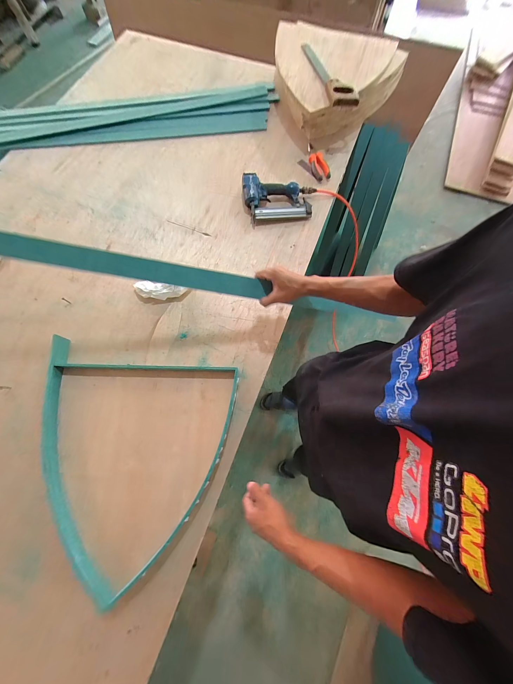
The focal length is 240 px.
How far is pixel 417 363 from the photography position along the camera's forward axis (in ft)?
0.863

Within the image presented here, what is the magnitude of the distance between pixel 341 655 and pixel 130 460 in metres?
1.685

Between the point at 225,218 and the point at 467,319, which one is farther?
the point at 225,218

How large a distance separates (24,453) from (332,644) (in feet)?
5.787

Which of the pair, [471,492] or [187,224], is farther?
[187,224]

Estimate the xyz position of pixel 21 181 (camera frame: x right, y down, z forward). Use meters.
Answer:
(-0.838, -0.574, 0.844)

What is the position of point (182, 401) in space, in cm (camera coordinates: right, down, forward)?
(-19.3, 15.7, 61.9)

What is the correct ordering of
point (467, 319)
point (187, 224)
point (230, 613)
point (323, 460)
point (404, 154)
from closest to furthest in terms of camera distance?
point (467, 319) < point (323, 460) < point (187, 224) < point (404, 154) < point (230, 613)

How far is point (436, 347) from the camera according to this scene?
246mm

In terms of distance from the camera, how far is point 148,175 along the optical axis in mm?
869

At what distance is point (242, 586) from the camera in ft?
3.955

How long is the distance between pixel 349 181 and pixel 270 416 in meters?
1.234

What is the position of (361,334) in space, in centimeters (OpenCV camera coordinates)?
(67.7, -4.6, 152.1)

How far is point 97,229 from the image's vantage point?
812 mm

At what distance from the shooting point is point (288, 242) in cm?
78.6

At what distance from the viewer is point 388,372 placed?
1.031ft

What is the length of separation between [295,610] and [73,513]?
139.4cm

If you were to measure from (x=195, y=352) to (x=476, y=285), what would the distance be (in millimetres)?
596

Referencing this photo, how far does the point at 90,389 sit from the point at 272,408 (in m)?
0.969

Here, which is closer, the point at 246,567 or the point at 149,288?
the point at 149,288

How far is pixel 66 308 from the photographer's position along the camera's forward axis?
71.4 cm

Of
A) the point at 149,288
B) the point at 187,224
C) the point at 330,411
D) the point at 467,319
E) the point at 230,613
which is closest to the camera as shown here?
the point at 467,319

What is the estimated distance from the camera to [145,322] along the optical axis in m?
0.705
